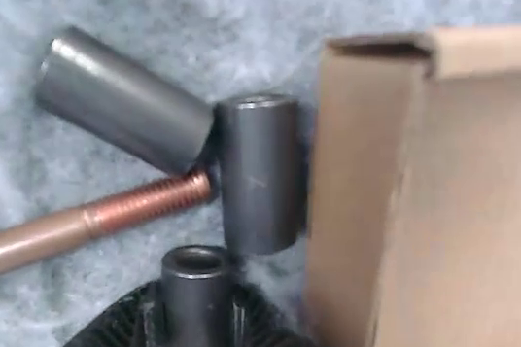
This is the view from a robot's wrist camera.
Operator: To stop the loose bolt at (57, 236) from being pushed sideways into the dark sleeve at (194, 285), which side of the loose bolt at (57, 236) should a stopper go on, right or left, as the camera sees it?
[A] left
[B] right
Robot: [B] right
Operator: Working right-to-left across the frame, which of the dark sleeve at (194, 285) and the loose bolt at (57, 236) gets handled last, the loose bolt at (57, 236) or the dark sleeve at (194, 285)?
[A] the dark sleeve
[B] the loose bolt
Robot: [B] the loose bolt
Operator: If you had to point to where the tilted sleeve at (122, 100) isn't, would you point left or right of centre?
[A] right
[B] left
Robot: [A] right
